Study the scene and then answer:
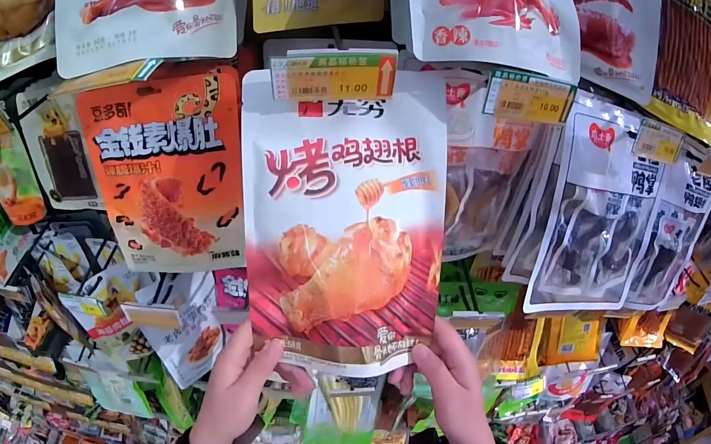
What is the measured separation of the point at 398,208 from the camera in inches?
11.53

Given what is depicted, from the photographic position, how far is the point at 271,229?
27.8 cm

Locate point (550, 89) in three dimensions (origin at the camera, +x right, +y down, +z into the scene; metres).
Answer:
(0.164, -0.109, 0.258)

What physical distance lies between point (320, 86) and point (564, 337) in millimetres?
697

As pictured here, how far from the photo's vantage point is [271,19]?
0.29 meters

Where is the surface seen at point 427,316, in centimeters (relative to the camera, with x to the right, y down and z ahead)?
(6.1, 7.9, 29.8)

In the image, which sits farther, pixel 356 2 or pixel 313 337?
pixel 356 2

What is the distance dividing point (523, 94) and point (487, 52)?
0.157ft

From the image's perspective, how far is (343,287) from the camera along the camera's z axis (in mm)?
272

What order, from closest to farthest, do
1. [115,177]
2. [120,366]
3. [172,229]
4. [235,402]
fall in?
[235,402] < [115,177] < [172,229] < [120,366]

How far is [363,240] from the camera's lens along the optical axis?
0.28 metres

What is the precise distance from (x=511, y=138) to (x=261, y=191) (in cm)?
29.8

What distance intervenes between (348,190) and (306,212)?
0.04 m

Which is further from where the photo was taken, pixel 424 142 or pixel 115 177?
pixel 115 177

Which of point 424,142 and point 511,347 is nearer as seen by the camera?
point 424,142

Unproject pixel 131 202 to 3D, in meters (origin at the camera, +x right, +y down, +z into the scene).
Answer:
(-0.247, -0.025, 0.353)

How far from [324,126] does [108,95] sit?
221 millimetres

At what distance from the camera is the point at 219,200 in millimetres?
390

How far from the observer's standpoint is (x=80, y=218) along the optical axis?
58.5 cm

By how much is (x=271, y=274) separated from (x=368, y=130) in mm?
139

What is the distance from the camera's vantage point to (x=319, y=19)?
0.33 m

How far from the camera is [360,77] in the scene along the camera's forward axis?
0.838ft

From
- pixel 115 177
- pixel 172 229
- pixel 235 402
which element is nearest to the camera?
pixel 235 402
